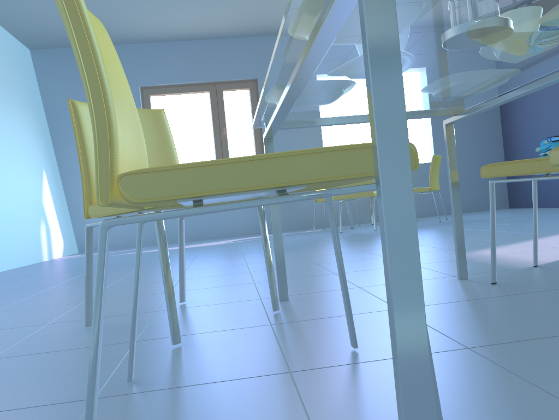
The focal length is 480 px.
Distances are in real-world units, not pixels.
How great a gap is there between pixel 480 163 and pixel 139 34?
4.63m

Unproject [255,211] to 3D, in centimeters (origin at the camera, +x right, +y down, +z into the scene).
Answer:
(-30, 2, 614)

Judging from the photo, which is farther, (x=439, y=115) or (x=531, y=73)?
(x=439, y=115)

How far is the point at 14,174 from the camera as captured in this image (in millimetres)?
4569

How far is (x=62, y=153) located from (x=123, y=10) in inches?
76.0

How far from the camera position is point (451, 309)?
1.27 meters

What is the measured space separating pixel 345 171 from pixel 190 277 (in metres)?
1.96

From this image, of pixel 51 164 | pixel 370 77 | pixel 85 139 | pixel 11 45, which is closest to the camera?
pixel 370 77

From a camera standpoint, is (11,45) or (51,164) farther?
(51,164)

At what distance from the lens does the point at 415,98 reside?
1.37 metres

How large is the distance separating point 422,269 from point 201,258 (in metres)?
1.91

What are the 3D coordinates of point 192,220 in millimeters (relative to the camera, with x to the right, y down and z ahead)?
(-1089, 133, 6053)

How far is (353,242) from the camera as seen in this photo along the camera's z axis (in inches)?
141

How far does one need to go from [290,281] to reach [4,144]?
3.71 m

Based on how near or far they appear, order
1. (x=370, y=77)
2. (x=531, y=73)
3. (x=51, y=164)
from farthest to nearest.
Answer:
(x=51, y=164)
(x=531, y=73)
(x=370, y=77)

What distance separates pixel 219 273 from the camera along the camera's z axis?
2.50 metres

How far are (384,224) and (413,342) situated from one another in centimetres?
11

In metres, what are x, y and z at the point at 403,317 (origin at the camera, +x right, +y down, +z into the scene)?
(0.12, 0.10, 0.46)

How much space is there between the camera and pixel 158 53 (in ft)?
19.8

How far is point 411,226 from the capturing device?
18.0 inches

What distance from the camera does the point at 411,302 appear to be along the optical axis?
46cm

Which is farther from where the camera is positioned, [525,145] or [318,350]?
[525,145]

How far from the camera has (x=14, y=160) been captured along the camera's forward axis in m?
4.64
